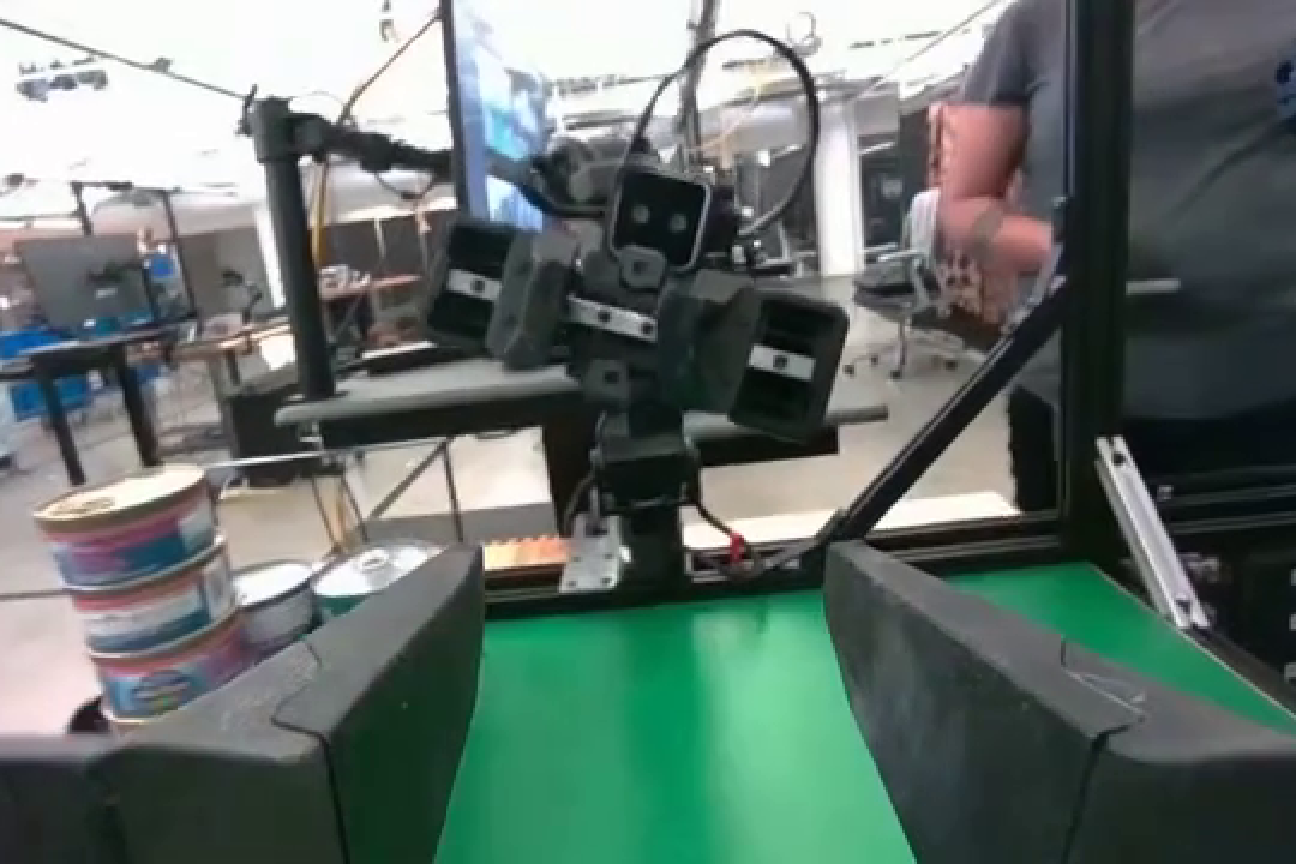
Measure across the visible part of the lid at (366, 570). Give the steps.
Real size: about 8.6 cm
Opposite edges: (315, 591), (431, 544)
Apparent size = sqrt((431 - 315)^2 + (591 - 544)^2) = 125 px
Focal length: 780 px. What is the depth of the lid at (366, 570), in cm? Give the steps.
Distance = focal length * real size / apparent size = 780 * 8.6 / 125 = 53.7 cm
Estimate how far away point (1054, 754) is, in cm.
6.2
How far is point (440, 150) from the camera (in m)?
1.242
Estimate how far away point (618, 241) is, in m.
0.376
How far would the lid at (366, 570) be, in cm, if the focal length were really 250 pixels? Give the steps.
Distance = focal length * real size / apparent size = 250 * 8.6 / 125 = 17.2 cm
